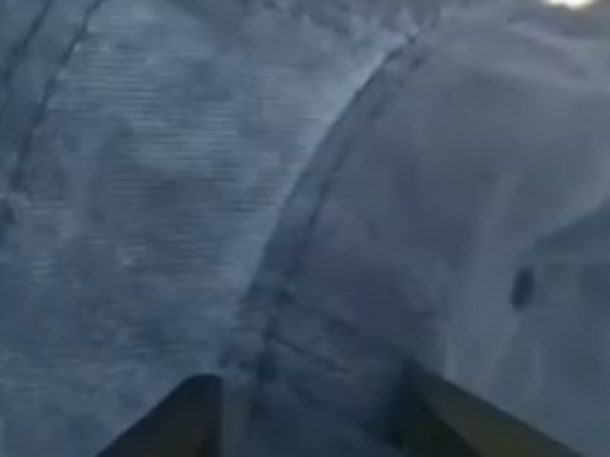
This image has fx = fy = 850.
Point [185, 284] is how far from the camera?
11.0 cm
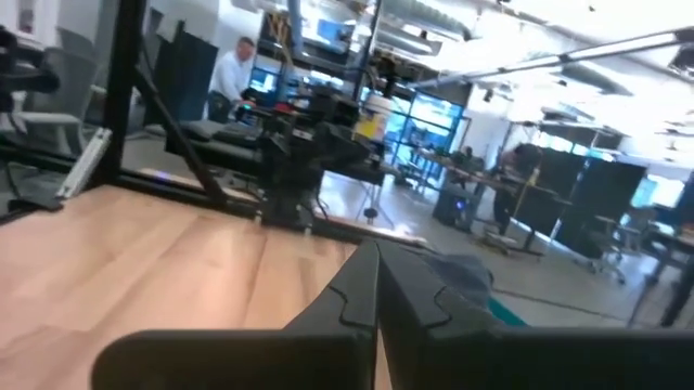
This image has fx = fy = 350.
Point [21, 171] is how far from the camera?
65.6 cm
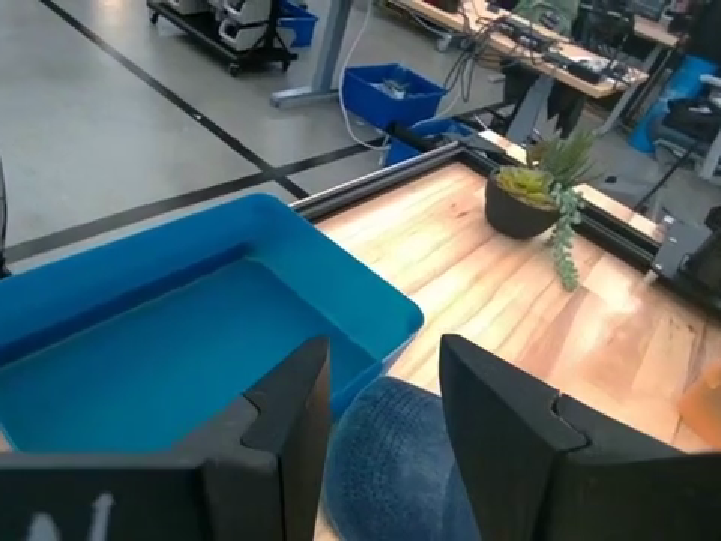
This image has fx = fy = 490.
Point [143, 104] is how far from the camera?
237.6 cm
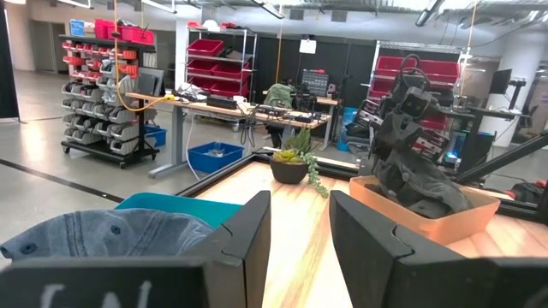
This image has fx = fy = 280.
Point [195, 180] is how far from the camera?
286.0 cm
